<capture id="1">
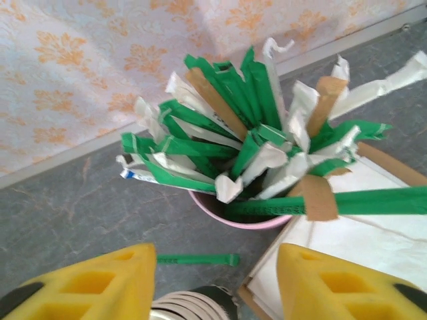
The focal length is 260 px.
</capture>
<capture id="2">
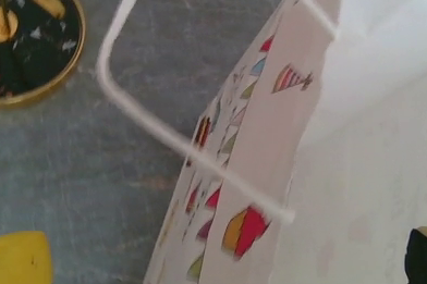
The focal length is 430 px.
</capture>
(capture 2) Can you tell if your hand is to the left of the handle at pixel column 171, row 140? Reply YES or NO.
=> NO.
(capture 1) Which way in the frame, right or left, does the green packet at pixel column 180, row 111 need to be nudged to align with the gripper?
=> Right.
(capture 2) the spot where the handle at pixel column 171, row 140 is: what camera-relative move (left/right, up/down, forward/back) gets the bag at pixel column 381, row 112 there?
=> Left: 6.1 inches, down: 1.2 inches, forward: 4.4 inches.
